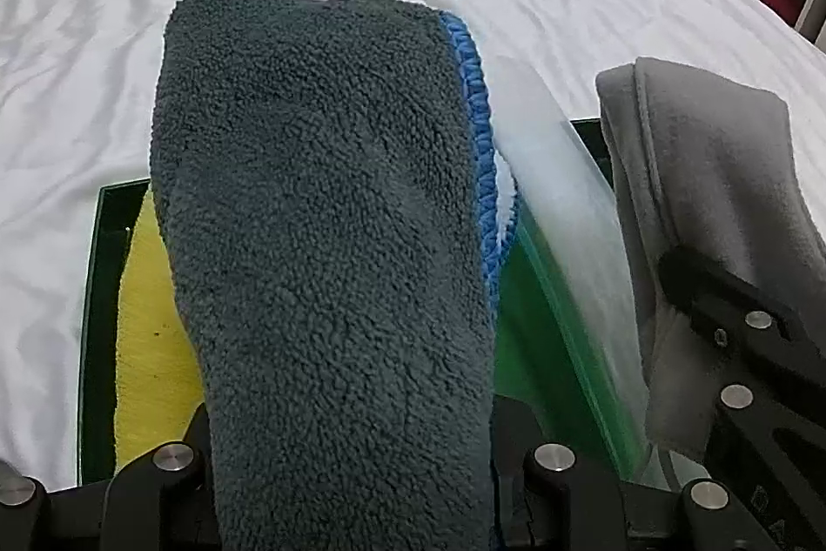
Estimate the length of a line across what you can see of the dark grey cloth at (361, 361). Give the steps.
Real span ~ 4.5 cm
Edges: (203, 381), (492, 346)
Span in pixels = sqrt((492 - 203)**2 + (381 - 346)**2) = 291 px
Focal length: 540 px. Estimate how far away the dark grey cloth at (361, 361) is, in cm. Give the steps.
Depth = focal length * real span / span in pixels = 540 * 4.5 / 291 = 8.4 cm
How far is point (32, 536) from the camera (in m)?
0.055
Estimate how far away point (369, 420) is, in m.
0.069
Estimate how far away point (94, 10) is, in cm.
39.5
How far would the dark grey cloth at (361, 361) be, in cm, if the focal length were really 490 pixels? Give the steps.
Depth = focal length * real span / span in pixels = 490 * 4.5 / 291 = 7.6 cm
